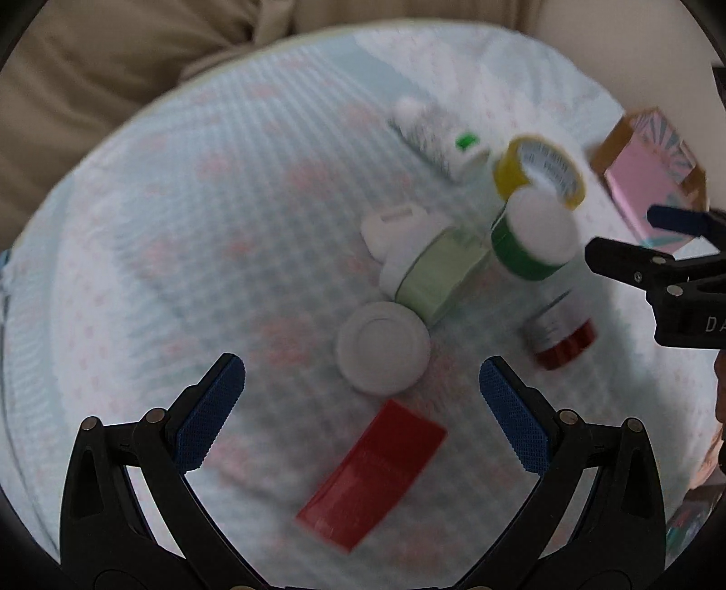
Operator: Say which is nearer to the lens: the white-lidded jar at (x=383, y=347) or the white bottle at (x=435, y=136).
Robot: The white-lidded jar is in front.
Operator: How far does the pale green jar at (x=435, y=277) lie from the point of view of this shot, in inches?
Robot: Estimated at 6.0in.
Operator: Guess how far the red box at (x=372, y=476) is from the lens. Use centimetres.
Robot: The depth is 12.3cm.
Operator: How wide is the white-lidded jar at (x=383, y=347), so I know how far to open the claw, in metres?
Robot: I'd say 0.058m.
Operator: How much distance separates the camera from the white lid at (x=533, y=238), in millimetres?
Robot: 171mm or so.
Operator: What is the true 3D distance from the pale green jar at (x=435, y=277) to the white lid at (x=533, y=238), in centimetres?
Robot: It's about 8.8cm.
